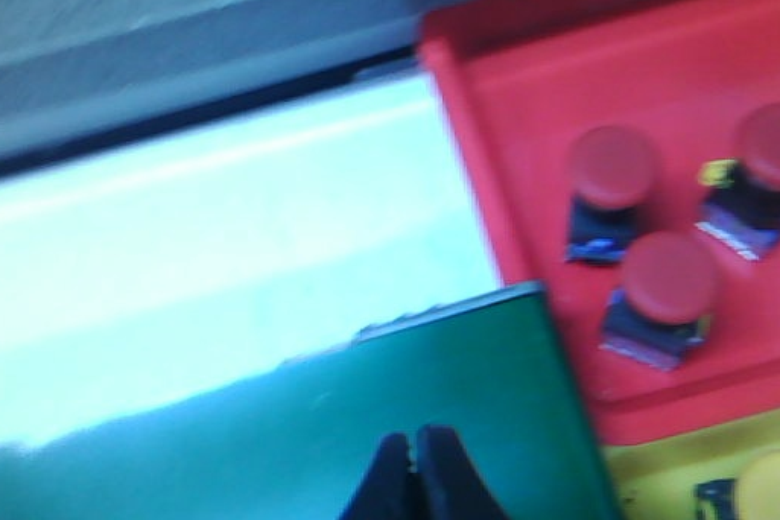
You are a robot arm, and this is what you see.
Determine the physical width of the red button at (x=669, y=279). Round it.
It's about 3cm across.
